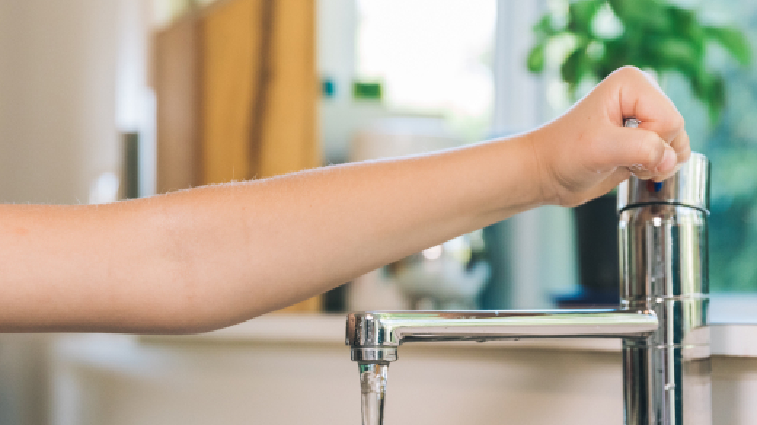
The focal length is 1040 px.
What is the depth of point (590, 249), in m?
1.255
